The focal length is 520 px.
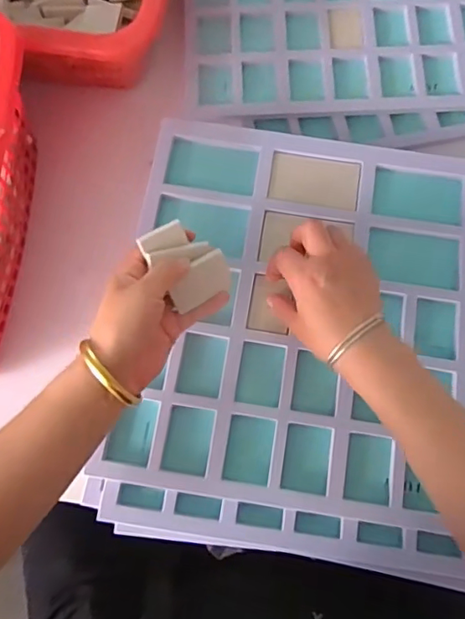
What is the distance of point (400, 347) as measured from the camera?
1.282 ft

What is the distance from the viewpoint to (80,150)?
59.7cm

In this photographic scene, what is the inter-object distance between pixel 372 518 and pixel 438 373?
139 millimetres

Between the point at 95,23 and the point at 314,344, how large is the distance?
39.9 centimetres

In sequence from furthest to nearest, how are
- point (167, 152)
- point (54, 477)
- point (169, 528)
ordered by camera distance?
point (167, 152)
point (169, 528)
point (54, 477)

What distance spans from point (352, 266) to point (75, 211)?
1.155ft

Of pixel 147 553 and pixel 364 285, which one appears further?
pixel 147 553

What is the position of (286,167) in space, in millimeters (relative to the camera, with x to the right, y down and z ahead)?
(55, -143, 513)

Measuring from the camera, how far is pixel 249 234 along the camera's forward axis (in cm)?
50.3

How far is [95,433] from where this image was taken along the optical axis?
0.384 metres

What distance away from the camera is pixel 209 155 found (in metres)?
0.524

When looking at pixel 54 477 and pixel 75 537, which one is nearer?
pixel 54 477

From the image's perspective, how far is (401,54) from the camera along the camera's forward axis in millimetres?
571

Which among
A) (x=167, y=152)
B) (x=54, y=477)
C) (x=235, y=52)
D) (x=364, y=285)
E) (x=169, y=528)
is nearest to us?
(x=54, y=477)

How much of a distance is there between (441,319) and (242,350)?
0.190 meters

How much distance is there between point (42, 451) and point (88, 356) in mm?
68

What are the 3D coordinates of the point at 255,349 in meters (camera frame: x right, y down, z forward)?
(0.022, 0.036, 0.484)

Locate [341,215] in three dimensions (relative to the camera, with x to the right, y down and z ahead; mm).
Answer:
(107, -93, 504)

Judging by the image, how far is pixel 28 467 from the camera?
0.361 m

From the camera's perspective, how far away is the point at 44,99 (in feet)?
1.816

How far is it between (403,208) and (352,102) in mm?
152

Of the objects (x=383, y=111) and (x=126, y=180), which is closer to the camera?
(x=383, y=111)

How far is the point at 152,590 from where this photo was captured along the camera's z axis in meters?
0.503
